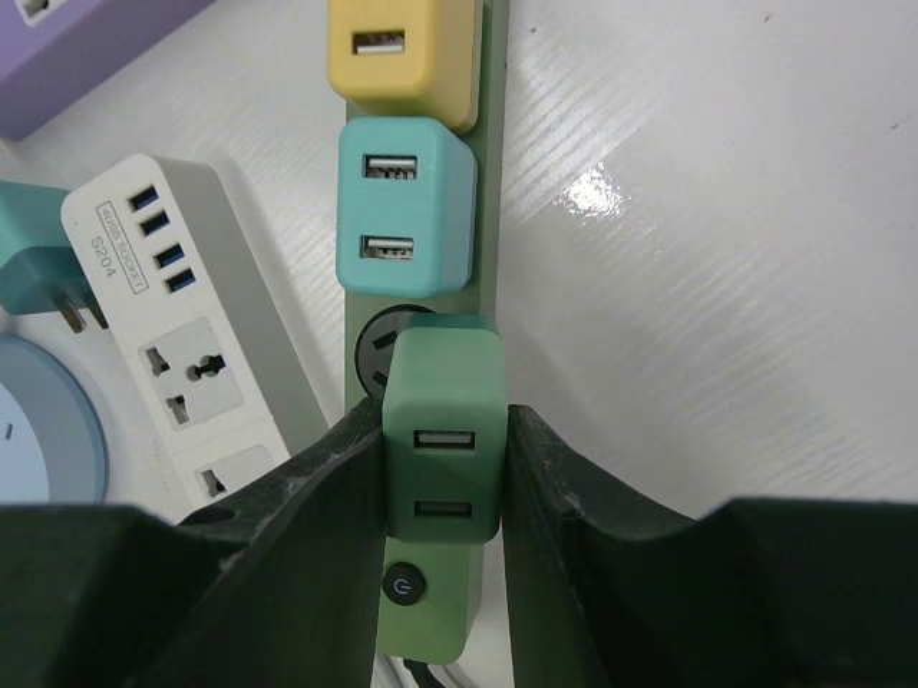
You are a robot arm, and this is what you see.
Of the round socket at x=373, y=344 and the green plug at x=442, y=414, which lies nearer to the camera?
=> the green plug
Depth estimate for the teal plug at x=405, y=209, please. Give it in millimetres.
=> 123 millimetres
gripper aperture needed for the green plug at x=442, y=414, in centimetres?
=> 2.5 centimetres
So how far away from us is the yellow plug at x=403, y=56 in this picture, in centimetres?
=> 11.8 centimetres
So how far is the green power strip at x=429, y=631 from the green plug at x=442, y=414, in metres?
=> 0.121 metres
